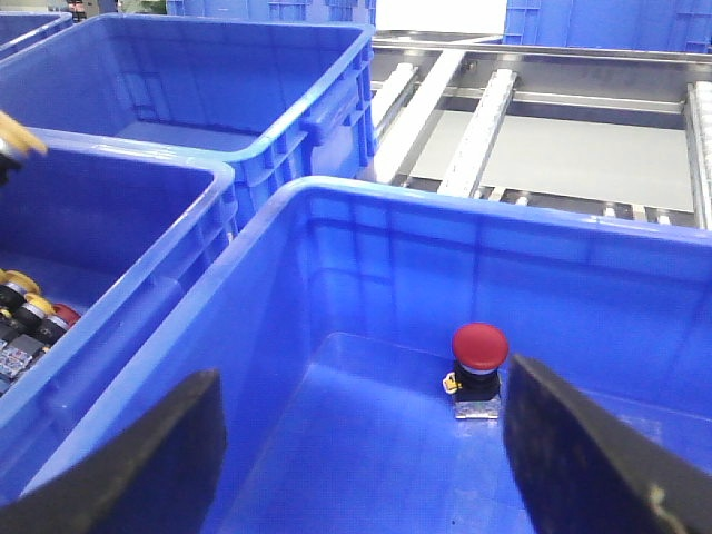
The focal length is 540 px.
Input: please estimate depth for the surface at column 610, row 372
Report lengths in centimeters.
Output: 37.1 centimeters.
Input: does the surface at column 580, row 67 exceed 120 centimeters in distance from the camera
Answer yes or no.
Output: No.
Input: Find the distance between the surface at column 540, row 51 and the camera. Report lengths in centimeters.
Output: 84.1 centimeters.
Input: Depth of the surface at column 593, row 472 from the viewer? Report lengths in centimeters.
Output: 7.9 centimeters.
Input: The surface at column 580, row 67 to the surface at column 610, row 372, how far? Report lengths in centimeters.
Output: 60.2 centimeters.
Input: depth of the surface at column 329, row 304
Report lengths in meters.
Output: 0.433 meters.
